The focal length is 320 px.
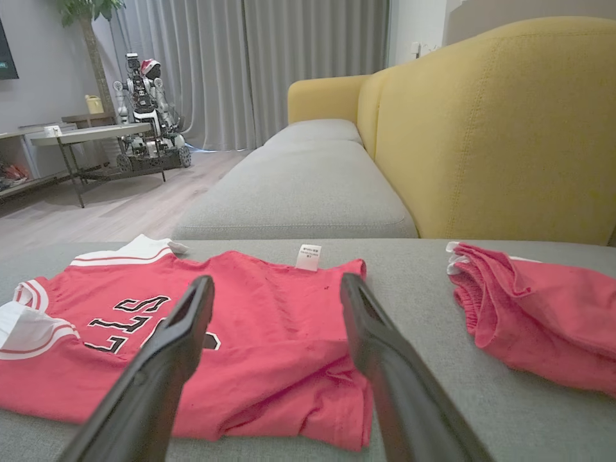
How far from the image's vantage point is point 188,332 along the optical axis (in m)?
0.08

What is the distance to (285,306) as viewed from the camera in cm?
32.3

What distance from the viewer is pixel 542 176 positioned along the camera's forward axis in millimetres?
546

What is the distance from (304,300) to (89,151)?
137.00 inches

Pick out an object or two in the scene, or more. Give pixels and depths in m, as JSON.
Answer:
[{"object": "garment", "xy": [271, 321], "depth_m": 0.300}]

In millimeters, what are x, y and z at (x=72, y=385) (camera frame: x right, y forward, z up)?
(-191, 236, -126)

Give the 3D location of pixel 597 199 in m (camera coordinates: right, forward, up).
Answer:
(0.463, 0.550, 0.051)

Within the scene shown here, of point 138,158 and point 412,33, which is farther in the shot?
point 138,158

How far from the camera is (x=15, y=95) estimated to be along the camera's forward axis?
90.07 inches

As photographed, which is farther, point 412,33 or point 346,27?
point 346,27

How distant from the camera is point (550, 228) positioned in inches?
22.70

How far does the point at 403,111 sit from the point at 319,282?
777 mm

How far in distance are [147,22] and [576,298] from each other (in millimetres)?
4379

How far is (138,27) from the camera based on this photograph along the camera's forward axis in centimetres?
336.5

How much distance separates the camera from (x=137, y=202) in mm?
2003

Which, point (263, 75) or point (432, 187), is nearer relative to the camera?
point (432, 187)

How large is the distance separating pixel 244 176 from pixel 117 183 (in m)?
2.13

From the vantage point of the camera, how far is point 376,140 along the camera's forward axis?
1.52m
